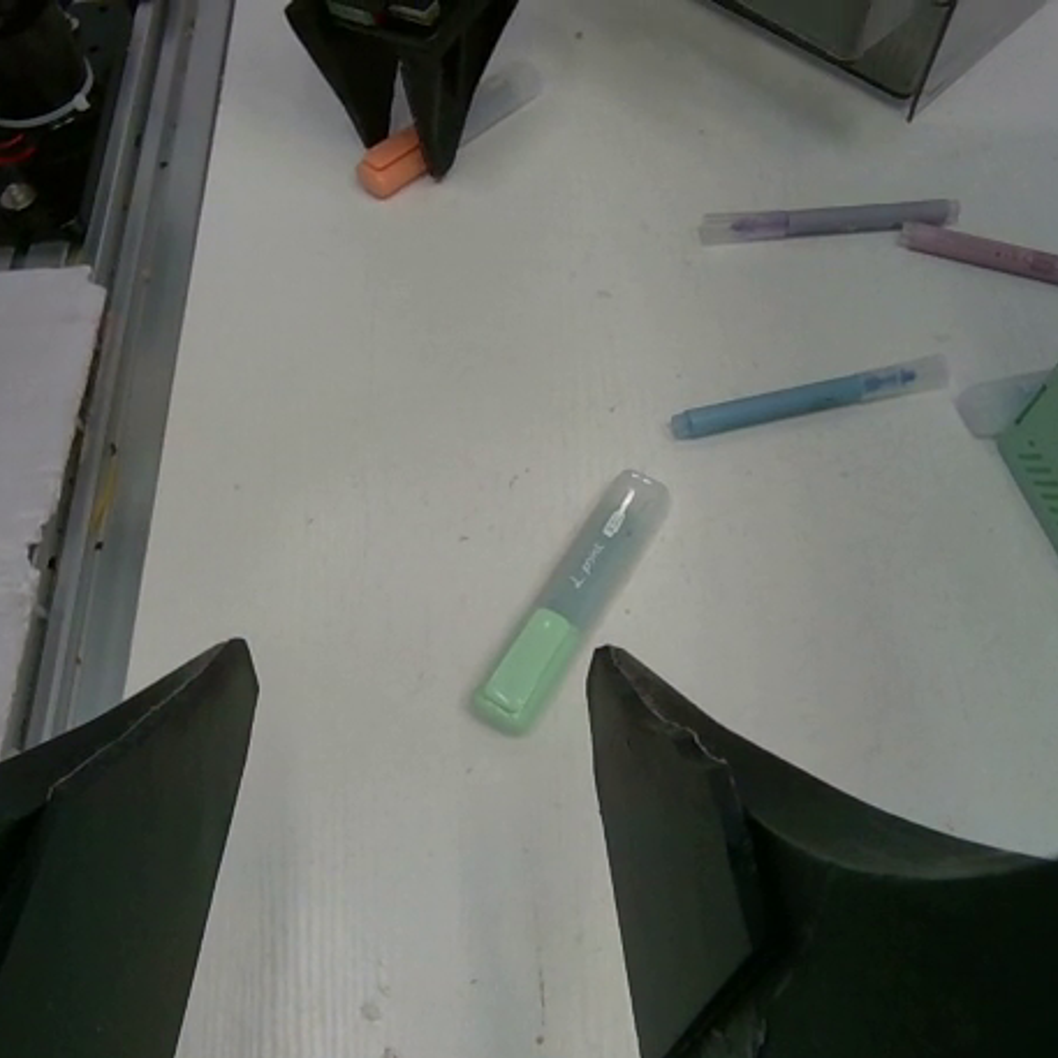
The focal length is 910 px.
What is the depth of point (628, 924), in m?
0.121
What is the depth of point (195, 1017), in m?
0.296
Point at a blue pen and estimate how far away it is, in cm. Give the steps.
Location: (915, 376)
Opposite edges: (672, 429), (945, 369)
Size in the image = √((945 - 672)² + (429 - 369)²) = 280 px
True size ≈ 12.0 cm
Distance from the camera = focal length · true size / size in the image = 910 · 12.0 / 280 = 39.0 cm
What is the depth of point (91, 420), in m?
0.425
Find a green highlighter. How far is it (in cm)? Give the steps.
Location: (591, 572)
Opposite edges: (547, 585), (596, 617)
Size in the image = √((596 - 547)² + (617 - 585)²) = 59 px
True size ≈ 2.2 cm
Distance from the camera = focal length · true size / size in the image = 910 · 2.2 / 59 = 33.9 cm
